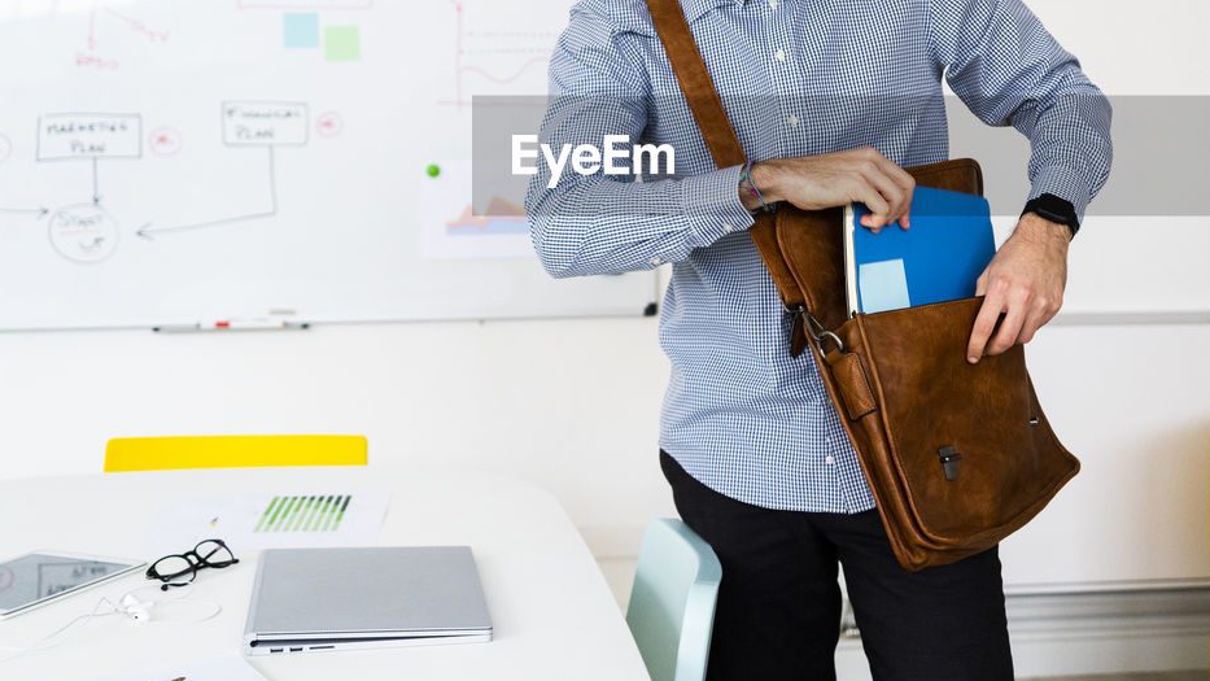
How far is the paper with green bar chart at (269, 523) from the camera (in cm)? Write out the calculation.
Edges: (157, 526), (388, 511)
Actual size ~ 29.7 cm
Apparent size = sqrt((388 - 157)**2 + (526 - 511)**2) = 231 px
Focal length ~ 1260 px
Depth = focal length * actual size / apparent size = 1260 * 29.7 / 231 = 162.0 cm
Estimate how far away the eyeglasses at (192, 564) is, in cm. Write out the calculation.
Edges: (149, 580), (229, 547)
Actual size ~ 9.9 cm
Apparent size = sqrt((229 - 149)**2 + (580 - 547)**2) = 87 px
Depth = focal length * actual size / apparent size = 1260 * 9.9 / 87 = 143.4 cm
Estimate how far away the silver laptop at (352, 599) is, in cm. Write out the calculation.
Edges: (249, 603), (485, 591)
Actual size ~ 24.2 cm
Apparent size = sqrt((485 - 249)**2 + (603 - 591)**2) = 236 px
Depth = focal length * actual size / apparent size = 1260 * 24.2 / 236 = 129.2 cm
